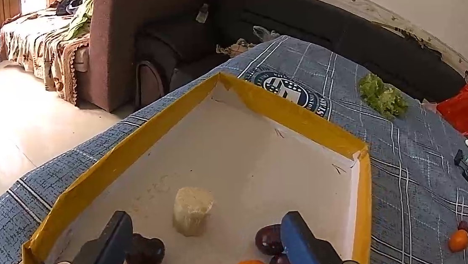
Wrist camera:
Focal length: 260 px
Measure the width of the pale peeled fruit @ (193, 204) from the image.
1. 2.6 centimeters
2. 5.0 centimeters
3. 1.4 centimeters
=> 1
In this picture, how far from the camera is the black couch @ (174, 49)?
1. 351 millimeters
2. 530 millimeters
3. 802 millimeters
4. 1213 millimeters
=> 4
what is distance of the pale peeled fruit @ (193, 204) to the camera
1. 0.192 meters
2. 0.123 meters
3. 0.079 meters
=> 1
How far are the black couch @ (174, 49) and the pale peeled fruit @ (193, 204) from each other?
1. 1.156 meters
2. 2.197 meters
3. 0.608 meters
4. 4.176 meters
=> 1
